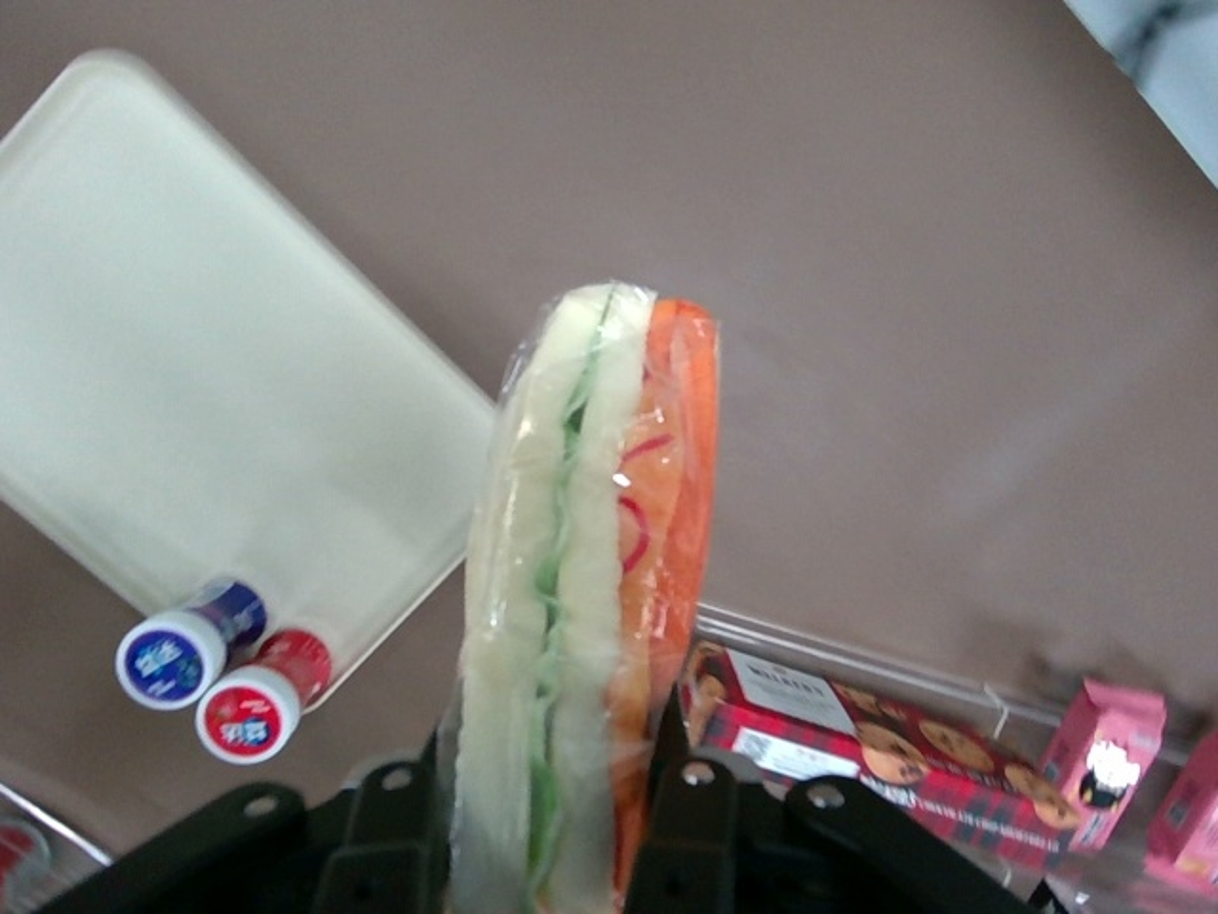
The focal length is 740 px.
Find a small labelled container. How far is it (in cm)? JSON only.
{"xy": [248, 718], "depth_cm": 43.0}
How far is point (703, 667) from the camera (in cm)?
46.4
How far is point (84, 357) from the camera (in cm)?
47.5
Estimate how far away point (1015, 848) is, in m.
0.434
